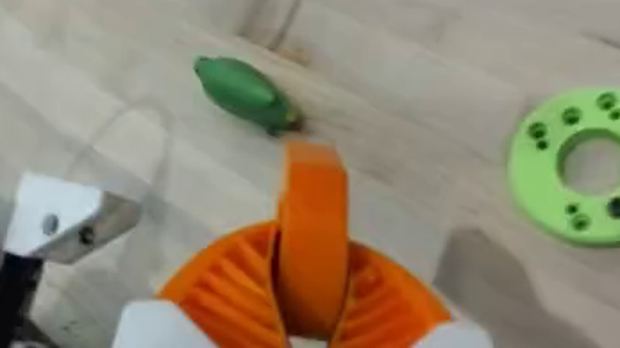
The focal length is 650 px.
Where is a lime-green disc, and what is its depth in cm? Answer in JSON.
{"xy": [610, 218], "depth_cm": 34.0}
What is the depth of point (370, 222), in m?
0.42
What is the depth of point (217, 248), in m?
0.18
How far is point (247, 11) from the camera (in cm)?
50.2
